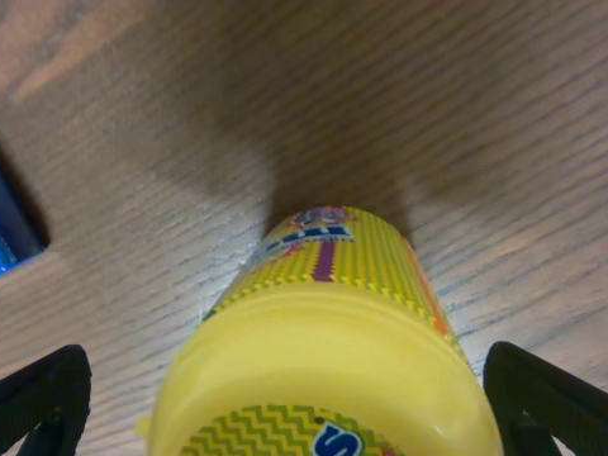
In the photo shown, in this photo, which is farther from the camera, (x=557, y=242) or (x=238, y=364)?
(x=557, y=242)

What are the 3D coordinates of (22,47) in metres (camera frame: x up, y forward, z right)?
(0.063, 0.137, -0.099)

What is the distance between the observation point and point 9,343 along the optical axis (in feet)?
0.550

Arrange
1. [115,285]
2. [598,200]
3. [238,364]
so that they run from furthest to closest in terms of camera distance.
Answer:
[115,285] → [598,200] → [238,364]

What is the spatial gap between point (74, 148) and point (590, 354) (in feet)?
0.630

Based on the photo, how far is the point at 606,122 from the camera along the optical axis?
4.87 inches

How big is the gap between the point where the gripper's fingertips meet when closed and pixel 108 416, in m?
0.118

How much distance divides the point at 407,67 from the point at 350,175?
3.7 cm

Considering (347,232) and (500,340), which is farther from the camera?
(500,340)

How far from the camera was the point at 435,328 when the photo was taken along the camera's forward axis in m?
0.065

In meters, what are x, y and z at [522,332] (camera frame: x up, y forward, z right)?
(-0.035, 0.142, 0.073)

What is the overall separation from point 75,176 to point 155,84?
4.7 cm

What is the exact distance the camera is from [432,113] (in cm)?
12.8

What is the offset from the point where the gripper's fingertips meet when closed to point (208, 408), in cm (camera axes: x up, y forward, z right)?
(1.0, -3.9, -0.8)

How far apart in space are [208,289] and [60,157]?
7.3 centimetres

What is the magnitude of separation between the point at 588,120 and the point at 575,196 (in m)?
0.023

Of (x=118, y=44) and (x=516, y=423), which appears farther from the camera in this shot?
(x=118, y=44)

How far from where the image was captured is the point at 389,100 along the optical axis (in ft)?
0.422

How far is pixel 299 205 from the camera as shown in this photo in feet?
0.457

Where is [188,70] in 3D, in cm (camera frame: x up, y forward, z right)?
(5.2, 13.3, -3.8)

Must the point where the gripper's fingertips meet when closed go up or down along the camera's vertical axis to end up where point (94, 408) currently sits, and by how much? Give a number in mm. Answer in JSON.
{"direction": "down", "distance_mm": 43}

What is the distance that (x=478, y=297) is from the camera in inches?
5.53

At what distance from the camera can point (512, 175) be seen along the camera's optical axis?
0.130 metres

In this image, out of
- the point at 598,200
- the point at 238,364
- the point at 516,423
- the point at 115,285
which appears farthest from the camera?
the point at 115,285

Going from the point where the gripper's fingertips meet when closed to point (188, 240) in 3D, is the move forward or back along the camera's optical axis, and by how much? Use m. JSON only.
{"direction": "forward", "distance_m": 0.053}

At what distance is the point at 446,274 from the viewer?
0.458ft
